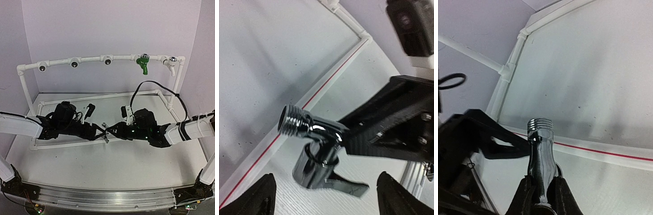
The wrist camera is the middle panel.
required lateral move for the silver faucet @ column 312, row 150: left
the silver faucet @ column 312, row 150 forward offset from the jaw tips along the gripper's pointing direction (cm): 2
